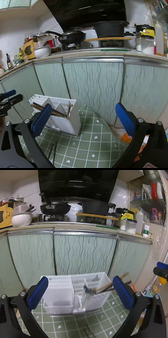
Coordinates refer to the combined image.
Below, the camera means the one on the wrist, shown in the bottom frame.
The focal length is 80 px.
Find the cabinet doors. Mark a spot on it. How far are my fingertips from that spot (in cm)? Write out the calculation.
Where the fingertips would meet: at (79, 276), depth ≈ 13.1 cm
Cabinet doors: at (84, 252), depth ≈ 56.6 cm
Ahead = object depth − fingertip depth = 56.6 − 13.1 = 43.5 cm
Right of the fingertips ≈ 3.0 cm
Down from the fingertips ≈ -5.4 cm
Straight-line distance = √(ahead² + right² + down²) = √(43.5² + 3.0² + (-5.4)²) = 43.9 cm
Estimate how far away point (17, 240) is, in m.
0.49
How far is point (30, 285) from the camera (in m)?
0.71
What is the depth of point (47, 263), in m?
0.59
